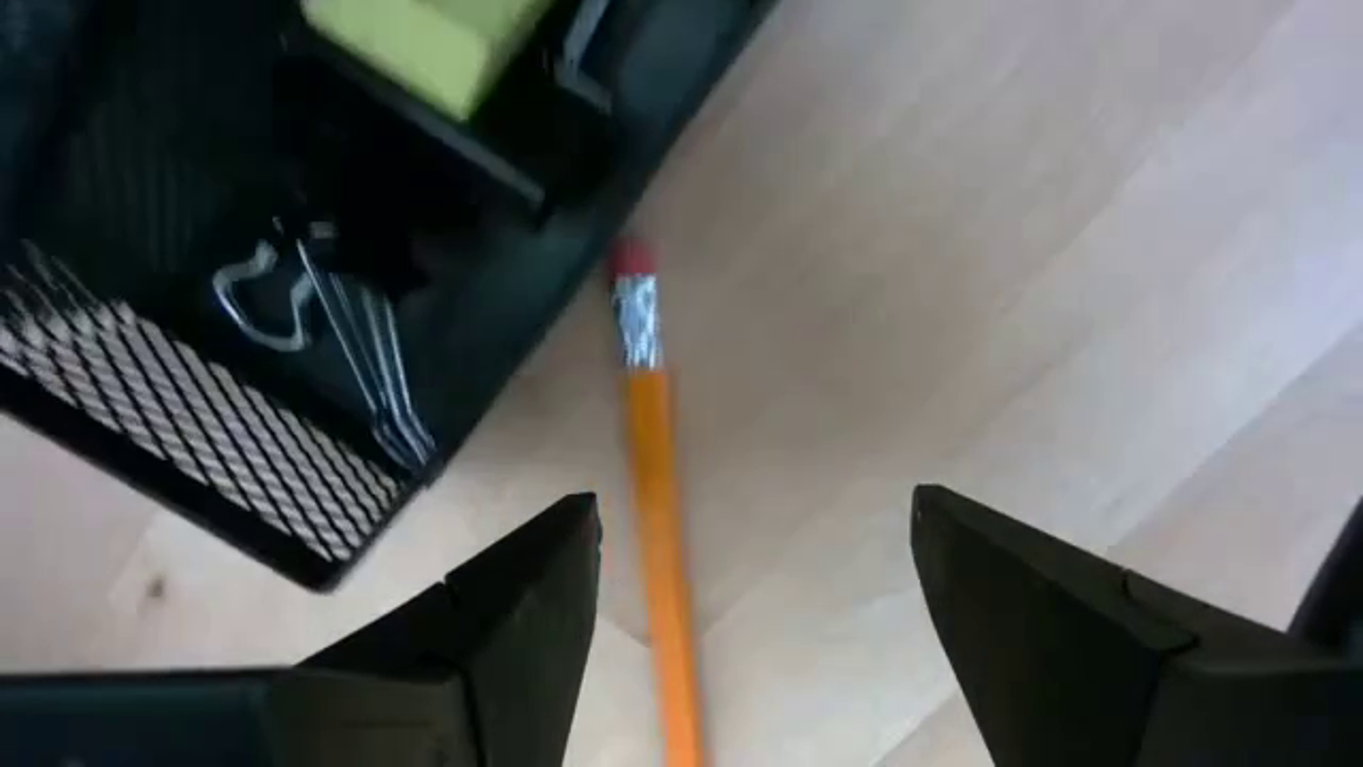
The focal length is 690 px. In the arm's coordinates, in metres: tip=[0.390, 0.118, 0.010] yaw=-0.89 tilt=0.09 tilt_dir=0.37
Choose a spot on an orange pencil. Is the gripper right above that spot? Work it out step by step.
Orange pencil: at (648, 512)
Spot straight below the gripper: (743, 484)
Error right in the picture ≈ -0.017 m
Error up in the picture ≈ -0.005 m
Picture right, in the arm's axes = (cos(yaw), sin(yaw)) = (cos(-0.89), sin(-0.89)) = (0.629, -0.777)
Picture up, in the arm's axes = (-sin(yaw), cos(yaw)) = (0.777, 0.629)
Move = error right × picture right + error up × picture up = -0.017 × (0.629, -0.777) + (-0.005) × (0.777, 0.629) = (-0.015, 0.010) m
Goal = tip + move = (0.390, 0.118) + (-0.015, 0.010) = (0.375, 0.128) m
Length of the move = √((-0.015)² + 0.010²) = 0.018 m
Lined up (within 0.02 m)? 0.018 < 0.02, so yes
